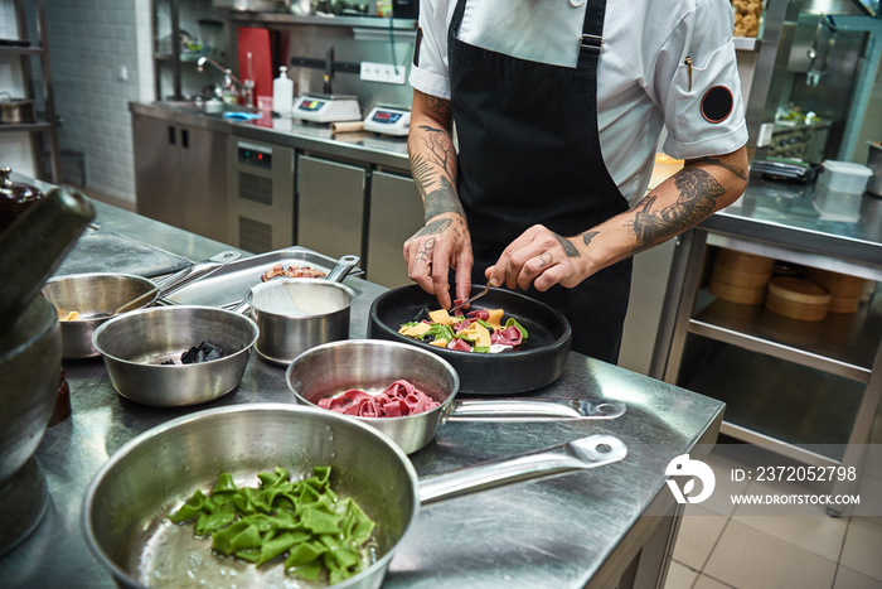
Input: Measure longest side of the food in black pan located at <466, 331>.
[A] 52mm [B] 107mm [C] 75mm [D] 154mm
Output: D
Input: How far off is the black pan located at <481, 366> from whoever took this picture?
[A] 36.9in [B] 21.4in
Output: A
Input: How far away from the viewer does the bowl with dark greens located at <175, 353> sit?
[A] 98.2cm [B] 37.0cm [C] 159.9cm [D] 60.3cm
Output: A
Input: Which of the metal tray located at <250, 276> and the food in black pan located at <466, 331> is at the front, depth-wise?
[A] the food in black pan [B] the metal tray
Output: A
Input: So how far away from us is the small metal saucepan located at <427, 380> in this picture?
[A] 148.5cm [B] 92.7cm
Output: B
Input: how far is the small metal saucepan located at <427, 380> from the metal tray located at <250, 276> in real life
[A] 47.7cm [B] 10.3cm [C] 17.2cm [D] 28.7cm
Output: A
